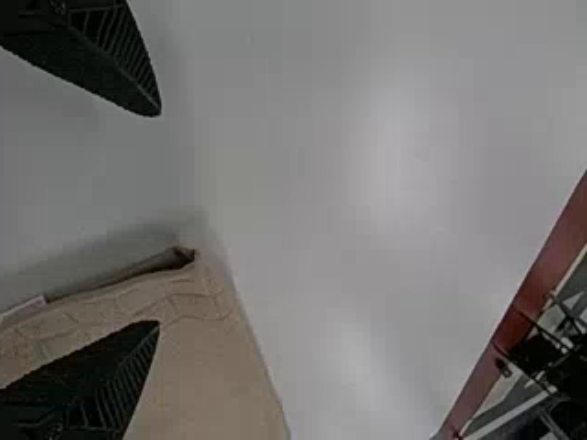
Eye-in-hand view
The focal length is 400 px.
Q: Hey, which is nearer the camera, the point at x=406, y=321 or the point at x=200, y=252?
A: The point at x=200, y=252
Q: Hey, which is nearer the camera, the point at x=545, y=65 or the point at x=542, y=173?
A: The point at x=545, y=65
Q: Hey, which is nearer the camera, the point at x=298, y=385 or the point at x=376, y=204?
A: The point at x=376, y=204
Q: Is the point at x=248, y=74 more than 150 mm from where the picture was taken? True or false?
A: True
Q: How distant is the point at x=406, y=321 from the point at x=298, y=385? No need to be exact.
A: About 150 mm
Q: Estimate the true distance between the point at x=545, y=65 and the point at x=376, y=204. No need to be exact.
A: About 176 mm
